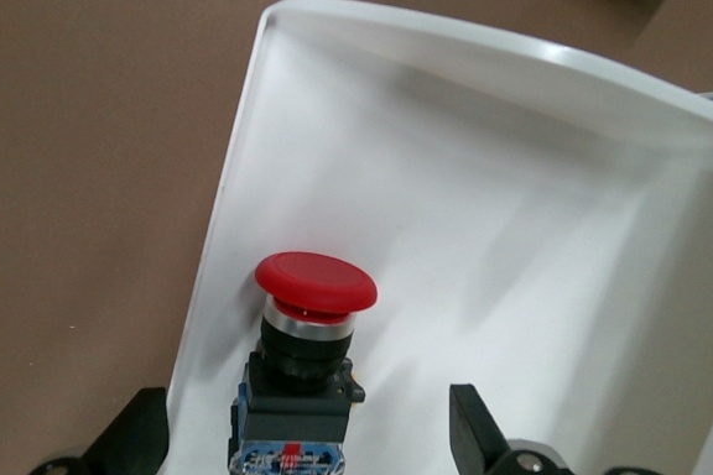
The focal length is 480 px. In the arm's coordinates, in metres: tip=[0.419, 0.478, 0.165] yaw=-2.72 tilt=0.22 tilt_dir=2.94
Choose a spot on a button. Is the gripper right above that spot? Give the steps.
Button: pixel (297, 380)
Going straight down, the gripper lands at: (307, 393)
Gap right in the image ≈ -0.004 m
Gap up in the image ≈ 0.015 m
Image right, in the arm's axes = (cos(yaw), sin(yaw)) = (cos(-2.72), sin(-2.72)) = (-0.912, -0.409)
Image up, in the arm's axes = (-sin(yaw), cos(yaw)) = (0.409, -0.912)
Move = gap right * image right + gap up * image up = -0.004 * (-0.912, -0.409) + 0.015 * (0.409, -0.912) = (0.010, -0.012) m
Goal = tip + move = (0.419, 0.478) + (0.010, -0.012) = (0.429, 0.466) m
Length of the move = sqrt(0.010^2 + (-0.012)^2) = 0.016 m
Lined up (within 0.02 m)? 0.016 < 0.02, so yes
